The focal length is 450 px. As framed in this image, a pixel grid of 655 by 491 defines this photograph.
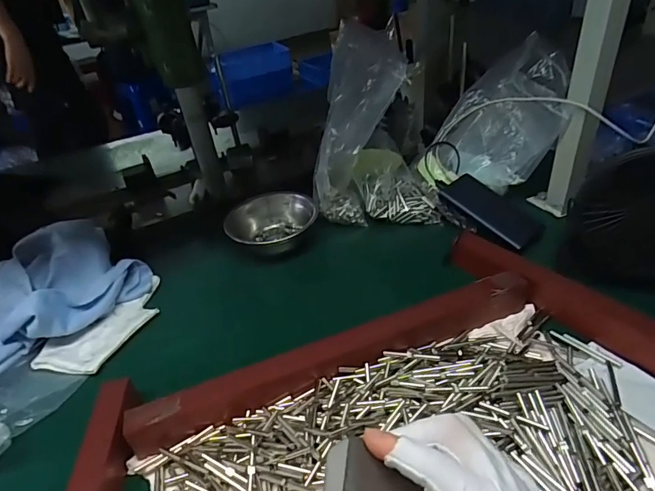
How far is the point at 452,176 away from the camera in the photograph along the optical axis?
2.028 feet

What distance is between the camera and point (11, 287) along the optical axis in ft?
1.695

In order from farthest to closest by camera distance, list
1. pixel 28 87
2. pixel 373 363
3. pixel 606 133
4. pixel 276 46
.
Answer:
1. pixel 276 46
2. pixel 28 87
3. pixel 606 133
4. pixel 373 363

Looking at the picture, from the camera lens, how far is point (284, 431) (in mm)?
374

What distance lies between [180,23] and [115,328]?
14.36 inches

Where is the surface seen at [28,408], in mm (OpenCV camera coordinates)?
(-300, 163, 446)

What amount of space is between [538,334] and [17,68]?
5.907 feet

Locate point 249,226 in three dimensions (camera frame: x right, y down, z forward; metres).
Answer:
(-0.110, -0.027, 0.628)

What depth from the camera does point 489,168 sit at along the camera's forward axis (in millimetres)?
639

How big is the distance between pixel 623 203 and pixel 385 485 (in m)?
0.402

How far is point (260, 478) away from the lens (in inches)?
14.00

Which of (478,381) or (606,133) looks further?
(606,133)

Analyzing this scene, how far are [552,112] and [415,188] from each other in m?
0.197

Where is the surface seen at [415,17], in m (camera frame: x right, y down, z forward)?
(0.146, -0.377, 0.734)

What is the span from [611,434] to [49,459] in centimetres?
50.3

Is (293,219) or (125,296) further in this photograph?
(293,219)

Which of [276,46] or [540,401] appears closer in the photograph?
[540,401]

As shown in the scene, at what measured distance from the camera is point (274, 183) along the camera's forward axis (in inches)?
32.16

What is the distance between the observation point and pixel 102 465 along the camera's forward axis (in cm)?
35.4

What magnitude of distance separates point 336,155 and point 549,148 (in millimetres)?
277

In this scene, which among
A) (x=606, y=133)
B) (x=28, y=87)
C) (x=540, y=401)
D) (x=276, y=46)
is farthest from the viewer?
(x=276, y=46)

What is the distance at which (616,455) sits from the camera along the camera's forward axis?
328 mm

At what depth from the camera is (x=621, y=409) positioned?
1.174ft
